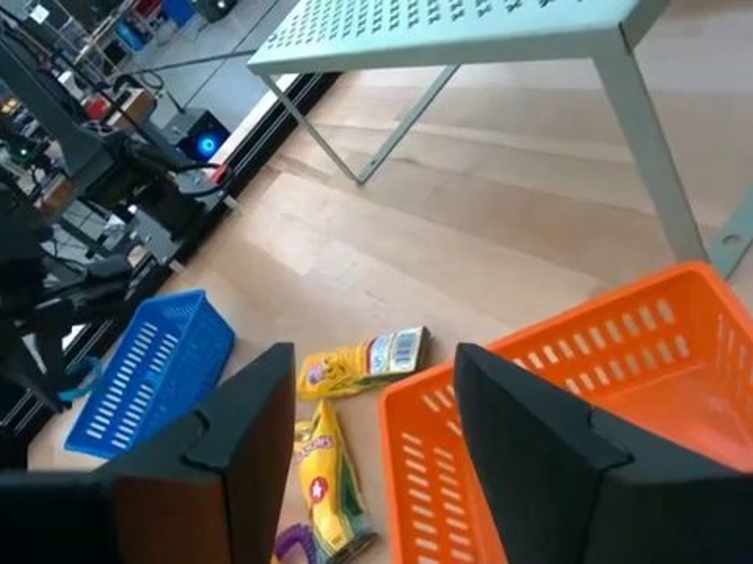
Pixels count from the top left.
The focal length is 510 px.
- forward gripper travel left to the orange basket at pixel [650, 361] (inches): 4.1
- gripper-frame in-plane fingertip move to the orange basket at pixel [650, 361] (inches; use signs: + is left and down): -5.2, 2.4
